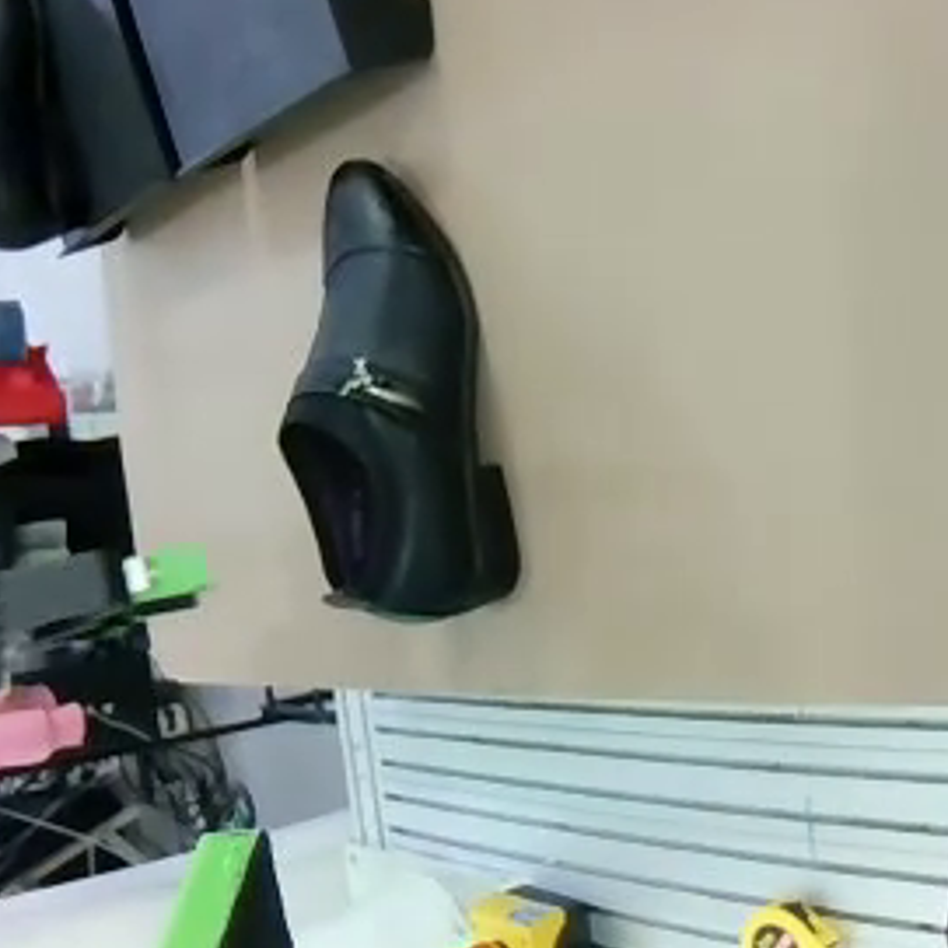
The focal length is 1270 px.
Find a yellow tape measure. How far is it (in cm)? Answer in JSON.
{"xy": [788, 946], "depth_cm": 73.4}
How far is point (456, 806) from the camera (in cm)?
100.1
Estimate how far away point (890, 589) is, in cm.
52.3
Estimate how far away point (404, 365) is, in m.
0.665
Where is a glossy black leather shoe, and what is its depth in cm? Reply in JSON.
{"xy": [407, 508], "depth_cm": 64.7}
